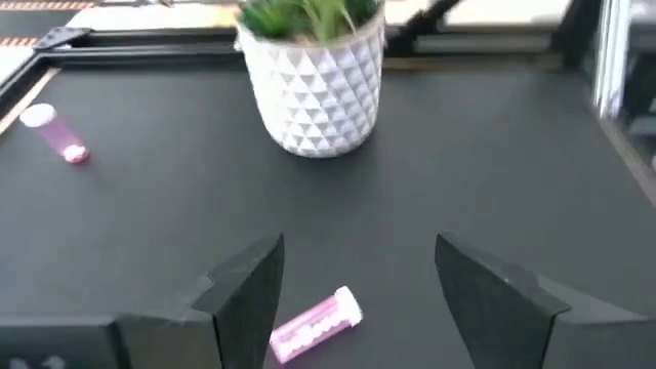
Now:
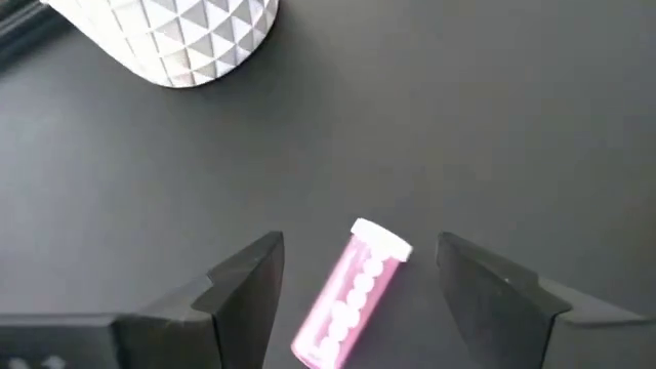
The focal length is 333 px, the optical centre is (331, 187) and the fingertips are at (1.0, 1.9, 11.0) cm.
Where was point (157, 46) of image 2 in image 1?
[294, 115]
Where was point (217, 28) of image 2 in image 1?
[335, 123]
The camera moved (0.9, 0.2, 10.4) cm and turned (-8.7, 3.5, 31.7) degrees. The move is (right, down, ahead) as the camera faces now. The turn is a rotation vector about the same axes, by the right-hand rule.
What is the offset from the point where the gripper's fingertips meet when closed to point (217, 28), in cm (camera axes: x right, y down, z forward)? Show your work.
In image 1: (335, 123)
Lens distortion: small
Corrected for the turn = (335, 123) rotated by (8.7, -3.5, -31.7) degrees = (266, 84)
Disparity in y = 84 - 28 = 56 px
Pixels from centre = 84 - 187 = -103 px
Depth = (focal length · move down - pixels from centre · move ahead) / disparity = (333 · 0.2 - (-103) · 10.4) / 56 = (66.6 - (-1071.2)) / 56 = 1137.8 / 56 = 20.3 cm
Right of the camera ≈ -7.0 cm
Down from the camera ≈ -9.9 cm
From the fingertips = (right, down, depth) - fingertips = (-7.0, -9.9, 20.3) - (1.0, 1.9, 11.0) = (-8.0, -11.8, 9.3) cm
Is that point where the fingertips would close? no
